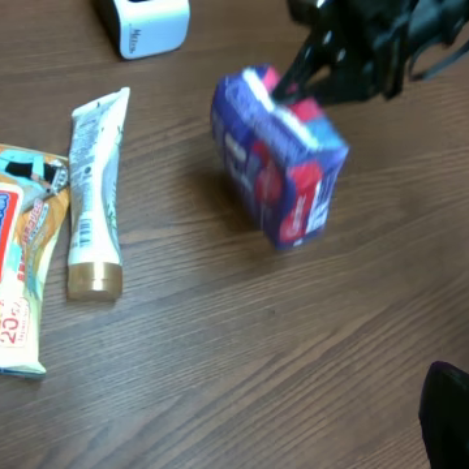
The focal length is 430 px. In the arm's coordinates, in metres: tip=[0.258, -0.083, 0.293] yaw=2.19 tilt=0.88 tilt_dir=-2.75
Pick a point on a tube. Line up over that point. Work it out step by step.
Tube: pixel (94, 261)
Where the gripper would land: (96, 402)
Gap right in the image ≈ -0.015 m
Gap up in the image ≈ 0.111 m
Image right, in the arm's axes = (cos(yaw), sin(yaw)) = (cos(2.19), sin(2.19)) = (-0.580, 0.814)
Image up, in the arm's axes = (-sin(yaw), cos(yaw)) = (-0.814, -0.580)
Move = gap right × image right + gap up × image up = -0.015 × (-0.580, 0.814) + 0.111 × (-0.814, -0.580) = (-0.082, -0.077) m
Target = tip + move = (0.258, -0.083) + (-0.082, -0.077) = (0.176, -0.160) m
Length of the move = √((-0.082)² + (-0.077)²) = 0.112 m
Lined up to begin with (within 0.02 m)? 0.112 ≥ 0.02, so no
